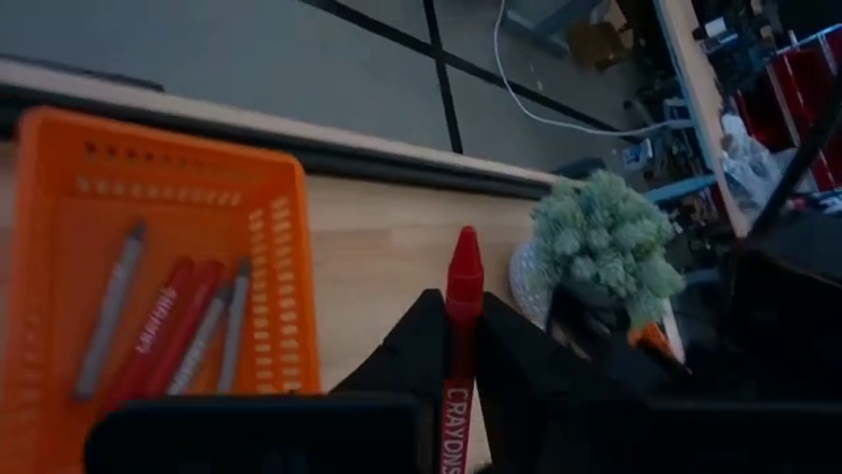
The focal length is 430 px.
Query: When the gripper slides sideways to push the small green potted plant near (x=592, y=252), which side of the gripper trails, left or right, from the camera's view?
Result: left
Query: Which word wrongly describes where the red crayon near (x=463, y=300) is relative to the small green potted plant near (x=592, y=252), right or left?
Result: right
Query: If the left and right halves of the photo were swapped, would the part of the crayon bin near (x=109, y=173) end up in the right half?
Result: yes
